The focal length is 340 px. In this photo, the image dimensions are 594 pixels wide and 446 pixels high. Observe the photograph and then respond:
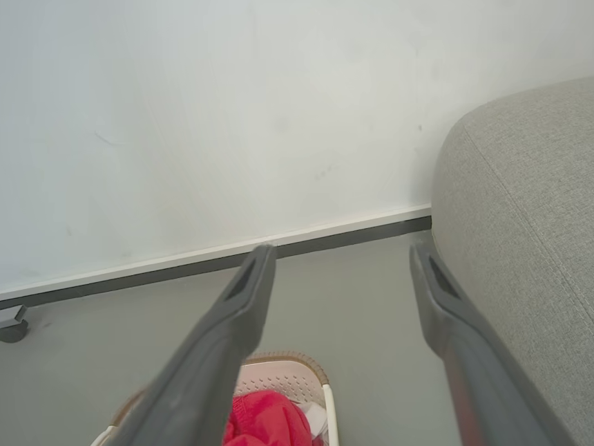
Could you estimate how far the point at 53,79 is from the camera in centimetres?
56.7

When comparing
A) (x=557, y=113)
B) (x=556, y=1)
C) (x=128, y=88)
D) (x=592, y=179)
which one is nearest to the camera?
(x=592, y=179)

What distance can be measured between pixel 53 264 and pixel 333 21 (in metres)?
0.789

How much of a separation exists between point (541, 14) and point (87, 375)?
3.301ft

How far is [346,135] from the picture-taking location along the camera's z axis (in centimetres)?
58.9

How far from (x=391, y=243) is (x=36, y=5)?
690 mm

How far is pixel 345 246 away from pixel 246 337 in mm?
680

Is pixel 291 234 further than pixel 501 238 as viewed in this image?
Yes

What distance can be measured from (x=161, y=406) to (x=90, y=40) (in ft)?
1.996

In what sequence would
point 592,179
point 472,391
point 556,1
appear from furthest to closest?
point 556,1, point 592,179, point 472,391

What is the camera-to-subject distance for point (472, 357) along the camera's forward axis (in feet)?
0.217

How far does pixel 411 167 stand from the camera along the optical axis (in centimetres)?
62.0

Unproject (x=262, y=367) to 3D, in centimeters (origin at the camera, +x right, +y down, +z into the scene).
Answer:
(-4.4, 19.0, 46.5)

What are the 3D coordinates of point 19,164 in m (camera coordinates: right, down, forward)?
(-0.490, -0.104, 0.673)

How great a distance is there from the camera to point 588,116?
30.7cm

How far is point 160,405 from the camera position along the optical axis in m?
0.066

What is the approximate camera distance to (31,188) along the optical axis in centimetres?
70.6

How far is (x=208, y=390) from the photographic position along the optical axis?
2.80 inches

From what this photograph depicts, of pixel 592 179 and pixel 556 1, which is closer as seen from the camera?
pixel 592 179

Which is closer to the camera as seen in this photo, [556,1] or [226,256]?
[556,1]

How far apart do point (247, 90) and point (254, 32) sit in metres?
0.088

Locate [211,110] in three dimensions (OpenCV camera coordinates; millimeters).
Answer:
(-136, -183, 580)

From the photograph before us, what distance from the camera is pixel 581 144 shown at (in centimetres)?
28.8
